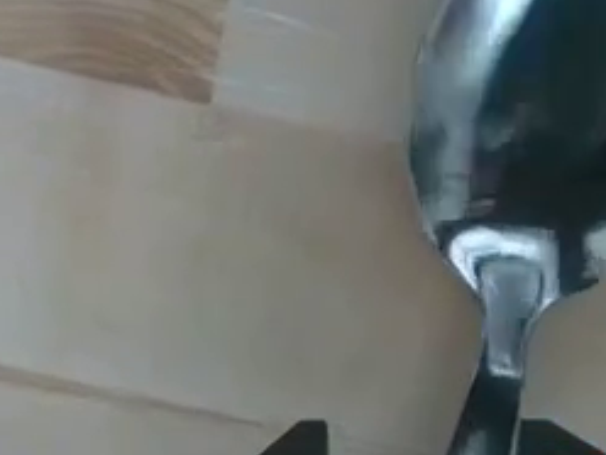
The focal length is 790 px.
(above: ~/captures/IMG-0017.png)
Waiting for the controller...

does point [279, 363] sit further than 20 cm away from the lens No.
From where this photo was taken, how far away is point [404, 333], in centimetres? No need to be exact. 11 cm.
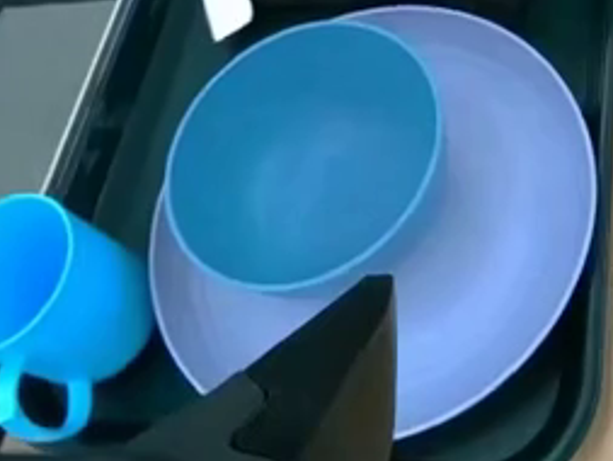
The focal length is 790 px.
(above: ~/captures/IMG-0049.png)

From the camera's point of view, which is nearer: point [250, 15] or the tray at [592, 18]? The tray at [592, 18].
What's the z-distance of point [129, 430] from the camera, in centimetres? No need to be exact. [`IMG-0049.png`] 46 cm.
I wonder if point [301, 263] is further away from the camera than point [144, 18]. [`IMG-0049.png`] No.
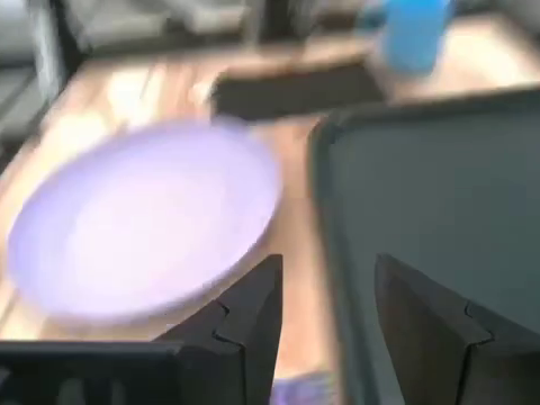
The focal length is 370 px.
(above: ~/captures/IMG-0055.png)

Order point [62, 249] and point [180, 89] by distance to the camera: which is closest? Point [62, 249].
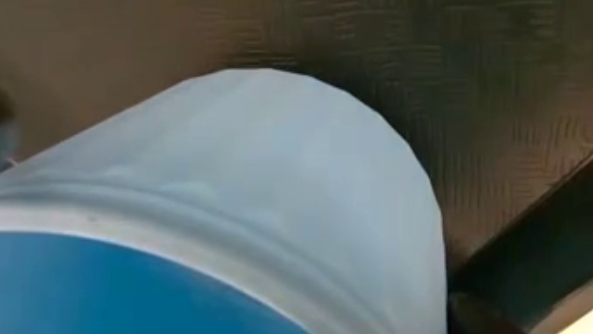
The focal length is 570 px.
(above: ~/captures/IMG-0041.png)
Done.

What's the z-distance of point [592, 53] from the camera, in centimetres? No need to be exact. 11 cm.
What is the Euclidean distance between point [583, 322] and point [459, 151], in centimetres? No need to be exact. 6 cm.
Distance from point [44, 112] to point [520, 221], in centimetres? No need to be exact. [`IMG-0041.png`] 12 cm.
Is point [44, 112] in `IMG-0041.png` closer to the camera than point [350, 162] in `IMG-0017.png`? No.
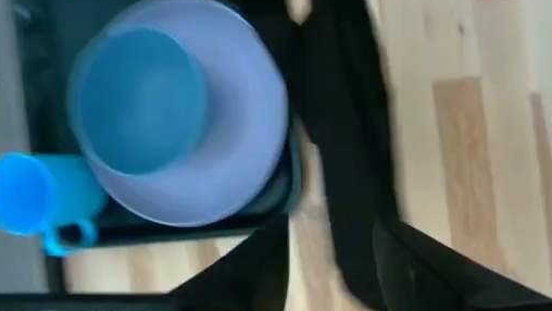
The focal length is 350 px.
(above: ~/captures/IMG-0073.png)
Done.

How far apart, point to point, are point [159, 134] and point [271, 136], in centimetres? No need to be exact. 13 cm.
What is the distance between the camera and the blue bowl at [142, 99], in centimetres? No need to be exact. 41 cm.
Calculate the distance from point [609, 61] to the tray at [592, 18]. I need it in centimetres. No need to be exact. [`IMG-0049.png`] 4 cm.
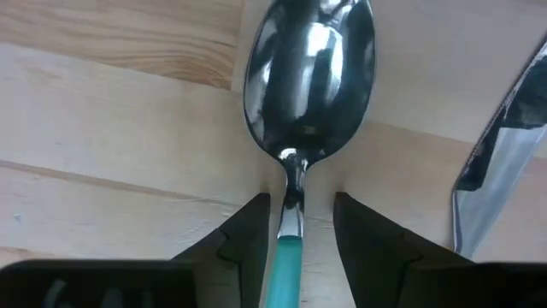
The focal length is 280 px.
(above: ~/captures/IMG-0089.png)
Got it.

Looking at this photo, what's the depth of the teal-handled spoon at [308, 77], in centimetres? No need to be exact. 8 cm.
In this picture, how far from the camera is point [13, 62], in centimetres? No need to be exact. 9 cm.
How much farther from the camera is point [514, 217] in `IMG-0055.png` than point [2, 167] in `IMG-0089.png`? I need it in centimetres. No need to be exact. 21 cm.
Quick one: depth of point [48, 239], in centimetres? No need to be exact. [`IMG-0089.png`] 11 cm.
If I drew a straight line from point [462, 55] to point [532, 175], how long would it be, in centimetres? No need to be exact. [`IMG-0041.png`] 3 cm.
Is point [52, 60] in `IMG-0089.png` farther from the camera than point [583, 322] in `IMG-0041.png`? No.
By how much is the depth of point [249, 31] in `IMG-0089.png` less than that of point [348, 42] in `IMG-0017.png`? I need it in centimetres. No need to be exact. 2 cm.
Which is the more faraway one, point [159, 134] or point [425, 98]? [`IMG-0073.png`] Point [159, 134].
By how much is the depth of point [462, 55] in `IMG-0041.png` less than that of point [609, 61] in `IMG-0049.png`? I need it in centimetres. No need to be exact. 29 cm.
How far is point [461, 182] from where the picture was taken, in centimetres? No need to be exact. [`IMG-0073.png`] 35 cm.
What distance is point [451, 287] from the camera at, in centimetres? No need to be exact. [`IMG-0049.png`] 40 cm.
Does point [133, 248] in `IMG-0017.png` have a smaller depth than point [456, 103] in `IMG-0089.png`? No.
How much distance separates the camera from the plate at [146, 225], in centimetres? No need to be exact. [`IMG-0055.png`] 37 cm.
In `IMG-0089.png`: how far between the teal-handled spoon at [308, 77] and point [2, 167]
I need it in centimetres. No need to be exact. 11 cm.
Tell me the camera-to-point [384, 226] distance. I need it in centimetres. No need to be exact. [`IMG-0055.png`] 32 cm.
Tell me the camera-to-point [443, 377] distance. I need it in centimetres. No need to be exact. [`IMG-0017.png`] 11 cm.
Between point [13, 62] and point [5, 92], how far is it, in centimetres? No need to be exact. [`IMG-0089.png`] 1 cm.
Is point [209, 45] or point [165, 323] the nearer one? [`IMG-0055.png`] Point [165, 323].
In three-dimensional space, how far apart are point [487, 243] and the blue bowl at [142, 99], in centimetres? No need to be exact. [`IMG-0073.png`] 40 cm.
